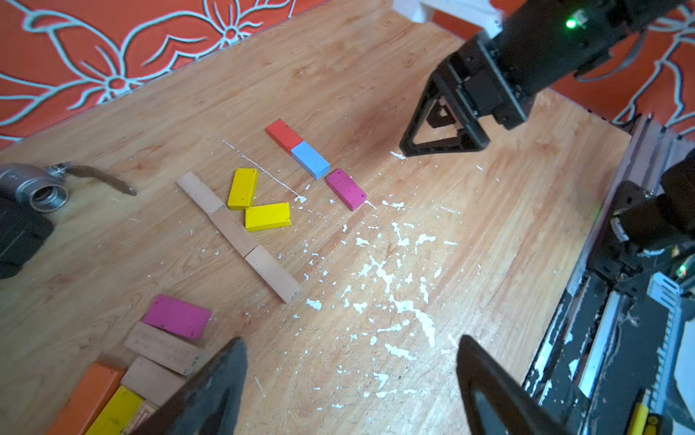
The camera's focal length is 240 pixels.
In which direction, right or left, would the orange block near column 97, row 387 travel across the frame if it were taken away from the middle?
Left
Would the centre of the photo get closer to the orange block near column 97, row 387 if the orange block near column 97, row 387 were nudged slightly rightward?
Yes
If I slice the image with a vertical cut through the gripper, which piece, left or right, would contain the blue block near column 305, row 154?
Left
Turn the picture a quarter turn clockwise: would the magenta block near column 175, row 316 be above or below the red block near column 283, row 135?
Above
If a conveyor moved the red block near column 283, row 135 sideways until it reached the gripper, would it carry the red block near column 283, row 135 right or left in the camera image?
Right
To reach the magenta block near column 175, row 316 from the image centre, should the gripper move towards or away from the image's right edge?
Away from
